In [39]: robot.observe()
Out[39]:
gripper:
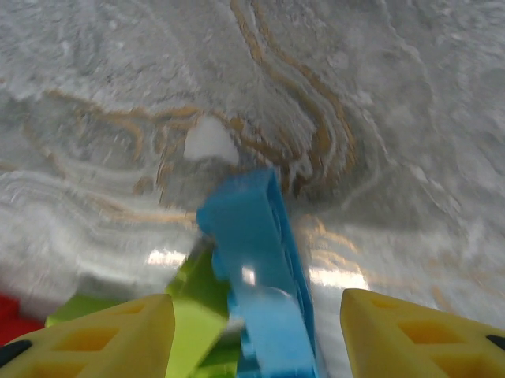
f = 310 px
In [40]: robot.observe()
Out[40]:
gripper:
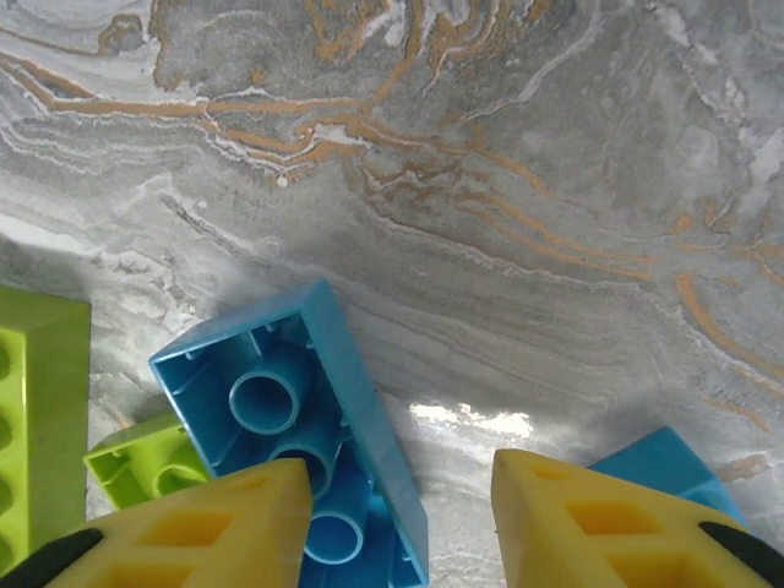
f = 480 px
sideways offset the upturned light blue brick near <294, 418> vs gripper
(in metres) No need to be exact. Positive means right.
-0.02
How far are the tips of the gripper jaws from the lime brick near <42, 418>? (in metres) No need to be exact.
0.08
